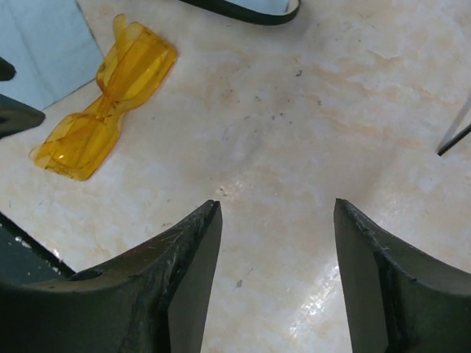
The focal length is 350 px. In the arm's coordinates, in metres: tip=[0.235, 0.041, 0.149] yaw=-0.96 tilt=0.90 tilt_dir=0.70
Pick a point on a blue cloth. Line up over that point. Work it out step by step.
Blue cloth: pixel (23, 19)
Going straight down, the gripper lands at: (300, 189)
Error right in the picture ≈ -0.253 m
Error up in the picture ≈ 0.153 m
Picture right, in the arm's axes = (cos(yaw), sin(yaw)) = (cos(-0.96), sin(-0.96)) = (0.574, -0.819)
Picture up, in the arm's axes = (-sin(yaw), cos(yaw)) = (0.819, 0.574)
Move = error right × picture right + error up × picture up = -0.253 × (0.574, -0.819) + 0.153 × (0.819, 0.574) = (-0.020, 0.295) m
New position = tip + move = (0.235, 0.041) + (-0.020, 0.295) = (0.215, 0.336) m
Length of the move = √((-0.020)² + 0.295²) = 0.296 m
Lined up to begin with (within 0.02 m)? 0.296 ≥ 0.02, so no
